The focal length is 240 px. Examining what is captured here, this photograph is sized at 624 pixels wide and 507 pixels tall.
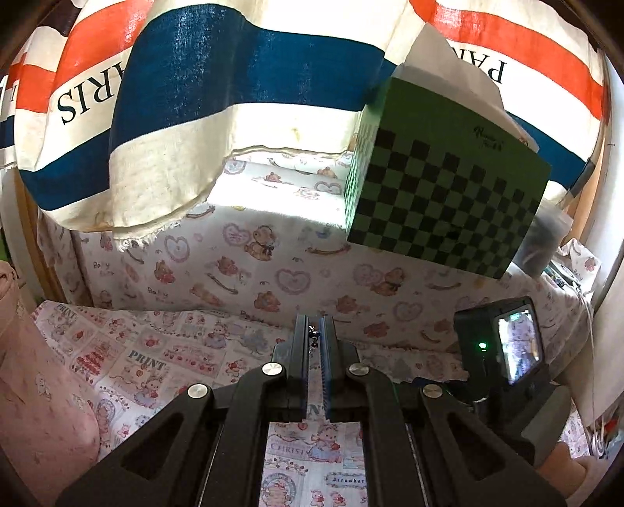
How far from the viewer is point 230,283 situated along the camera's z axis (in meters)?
0.253

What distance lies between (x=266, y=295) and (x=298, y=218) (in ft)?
0.308

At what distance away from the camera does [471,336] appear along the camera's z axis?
4.72 inches

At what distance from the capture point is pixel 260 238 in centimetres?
22.1

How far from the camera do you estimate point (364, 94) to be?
0.154m

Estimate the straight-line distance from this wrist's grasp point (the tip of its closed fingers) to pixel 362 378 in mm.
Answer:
62

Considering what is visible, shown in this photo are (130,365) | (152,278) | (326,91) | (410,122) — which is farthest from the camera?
(152,278)

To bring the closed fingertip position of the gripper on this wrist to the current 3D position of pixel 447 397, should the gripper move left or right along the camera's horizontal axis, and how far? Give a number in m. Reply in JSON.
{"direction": "right", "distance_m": 0.044}

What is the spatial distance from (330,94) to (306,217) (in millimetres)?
109

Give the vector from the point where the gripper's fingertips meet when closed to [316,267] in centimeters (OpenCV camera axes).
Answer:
(0.6, -2.8, 9.9)

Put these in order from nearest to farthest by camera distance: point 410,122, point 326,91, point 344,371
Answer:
1. point 344,371
2. point 410,122
3. point 326,91

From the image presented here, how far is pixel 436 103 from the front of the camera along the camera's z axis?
0.394ft

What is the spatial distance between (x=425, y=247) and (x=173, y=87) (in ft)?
0.663

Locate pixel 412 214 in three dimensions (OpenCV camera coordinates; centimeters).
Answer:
(7.7, -3.5, 16.9)

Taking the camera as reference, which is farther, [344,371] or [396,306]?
[396,306]

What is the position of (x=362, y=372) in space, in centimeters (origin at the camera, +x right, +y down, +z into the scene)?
(1.8, 3.9, 7.4)

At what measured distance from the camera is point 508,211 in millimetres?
152

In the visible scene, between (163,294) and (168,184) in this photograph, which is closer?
(168,184)

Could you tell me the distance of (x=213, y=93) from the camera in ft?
0.308

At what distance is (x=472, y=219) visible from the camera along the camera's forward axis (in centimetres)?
16.2

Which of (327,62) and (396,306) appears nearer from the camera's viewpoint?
(327,62)

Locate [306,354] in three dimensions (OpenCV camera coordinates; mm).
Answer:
(-2, 36, 87)

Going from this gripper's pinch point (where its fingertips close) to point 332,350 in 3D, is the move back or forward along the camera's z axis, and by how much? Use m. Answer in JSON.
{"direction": "back", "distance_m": 0.043}

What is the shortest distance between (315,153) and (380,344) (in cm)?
23.4

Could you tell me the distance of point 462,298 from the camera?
232 millimetres

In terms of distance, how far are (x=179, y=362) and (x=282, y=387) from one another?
0.197m
